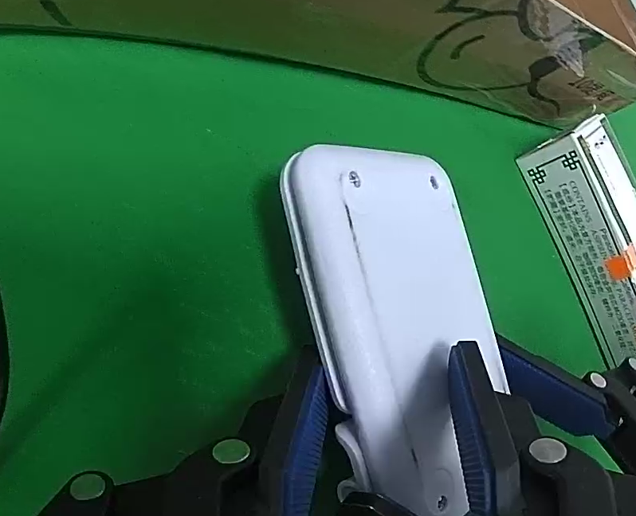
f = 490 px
**Question:** Tell me which of the spot at (x=213, y=99) and the spot at (x=370, y=384) sits nearer to the lens.
A: the spot at (x=370, y=384) B: the spot at (x=213, y=99)
**Answer:** A

**Question:** Compute the depth of the spot at (x=127, y=138) in camera coordinates.
A: 1.8in B: 4.5in C: 1.1in D: 2.8in
**Answer:** B

**Question:** How much distance separates the camera from the spot at (x=382, y=52)?
A: 3.2in B: 10.7in C: 5.9in
**Answer:** C

